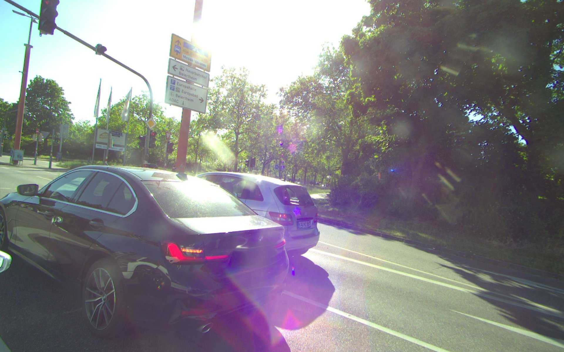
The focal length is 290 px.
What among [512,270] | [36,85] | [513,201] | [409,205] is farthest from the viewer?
[36,85]

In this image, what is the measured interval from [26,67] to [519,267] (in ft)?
118

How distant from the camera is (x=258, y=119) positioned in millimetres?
33384

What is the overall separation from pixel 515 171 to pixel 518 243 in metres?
4.55

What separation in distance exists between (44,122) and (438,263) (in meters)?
71.4

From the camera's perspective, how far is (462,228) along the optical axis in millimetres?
11767

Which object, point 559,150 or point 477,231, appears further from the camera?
point 477,231

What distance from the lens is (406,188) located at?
1578 cm

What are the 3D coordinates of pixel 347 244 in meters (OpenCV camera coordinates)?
(1.92, 1.76, 8.68)

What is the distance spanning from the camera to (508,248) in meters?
10.3

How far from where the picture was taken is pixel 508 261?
864 cm

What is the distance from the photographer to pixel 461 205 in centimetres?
1262

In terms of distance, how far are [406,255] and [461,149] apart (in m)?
9.65

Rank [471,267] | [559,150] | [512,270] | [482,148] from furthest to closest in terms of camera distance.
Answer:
[482,148]
[559,150]
[512,270]
[471,267]

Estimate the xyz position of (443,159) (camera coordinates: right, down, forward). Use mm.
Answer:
(8464, -1264, 15310)

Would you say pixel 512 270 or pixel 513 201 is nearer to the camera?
pixel 512 270

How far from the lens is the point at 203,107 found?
1367cm

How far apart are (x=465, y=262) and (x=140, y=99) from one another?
41205 mm

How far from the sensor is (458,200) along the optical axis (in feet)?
41.7

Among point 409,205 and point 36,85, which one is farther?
point 36,85

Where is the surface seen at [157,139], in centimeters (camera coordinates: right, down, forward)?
(-591, -198, 1356)

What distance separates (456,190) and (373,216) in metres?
4.12

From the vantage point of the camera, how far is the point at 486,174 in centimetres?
1399
